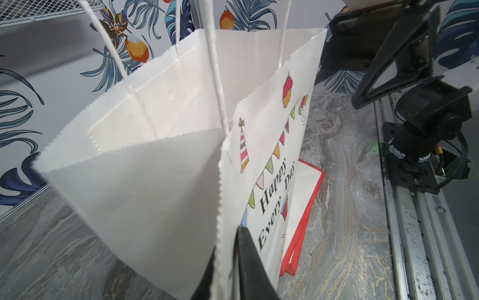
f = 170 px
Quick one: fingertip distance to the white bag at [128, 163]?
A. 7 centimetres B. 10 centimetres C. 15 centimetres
A.

